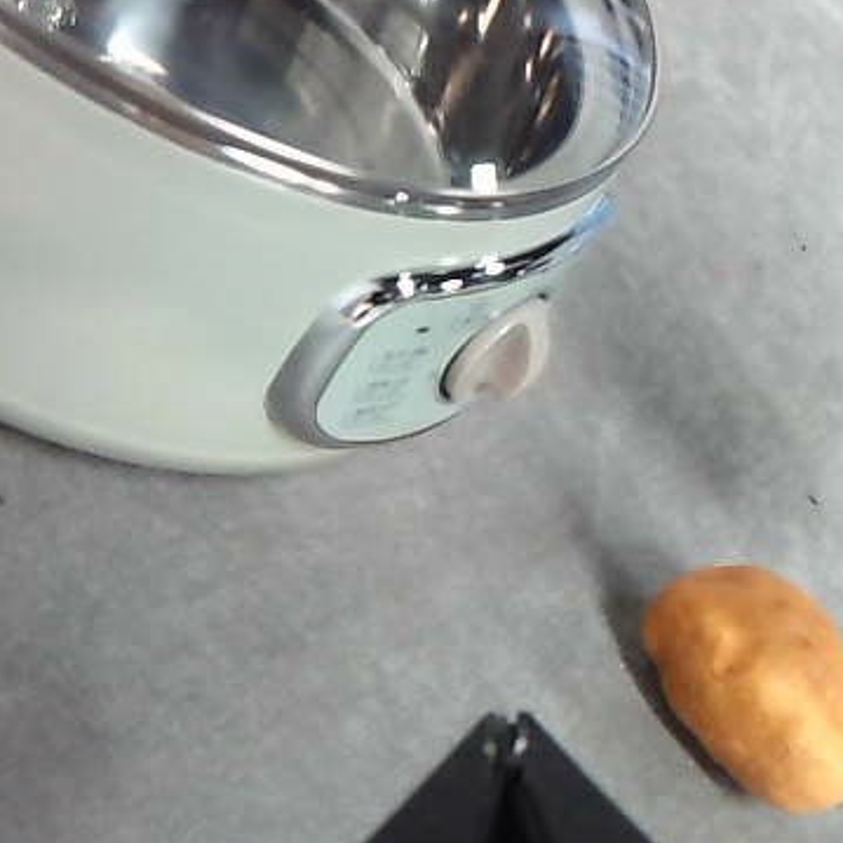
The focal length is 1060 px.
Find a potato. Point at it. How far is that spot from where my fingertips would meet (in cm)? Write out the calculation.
Where the fingertips would meet: pixel (514, 790), depth ~ 12.3 cm
Potato: pixel (764, 686), depth ~ 36.0 cm
Forward = object depth - fingertip depth = 36.0 - 12.3 = 23.7 cm
Right of the fingertips ~ 8.6 cm
Down from the fingertips ~ 2.2 cm
Total distance = sqrt(forward**2 + right**2 + down**2) = sqrt(23.7**2 + 8.6**2 + 2.2**2) = 25.3 cm
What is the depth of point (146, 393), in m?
0.273
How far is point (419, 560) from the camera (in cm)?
36.8
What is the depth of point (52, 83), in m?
0.207
